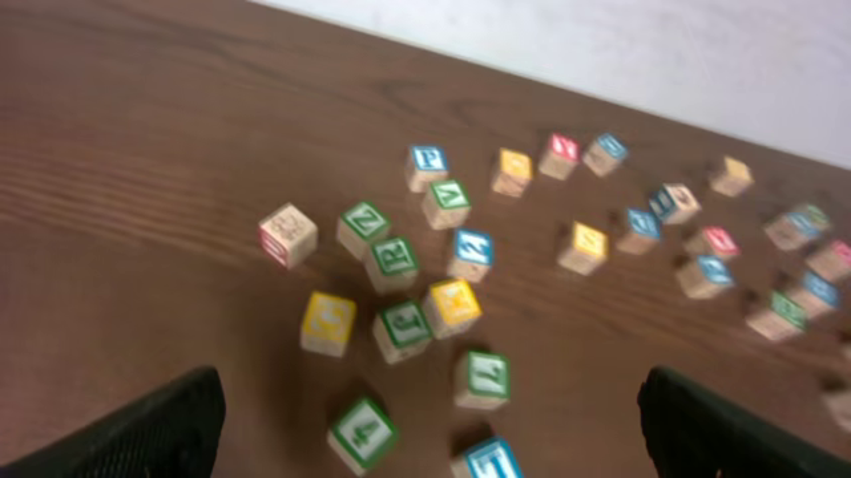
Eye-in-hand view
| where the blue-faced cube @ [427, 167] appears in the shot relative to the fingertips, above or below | above |
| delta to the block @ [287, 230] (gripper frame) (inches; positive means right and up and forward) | [-4.1, -2.4, 8.6] |
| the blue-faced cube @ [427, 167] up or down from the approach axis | down |
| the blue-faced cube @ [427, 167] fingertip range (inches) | 12.2 |
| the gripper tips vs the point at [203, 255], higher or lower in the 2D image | lower |
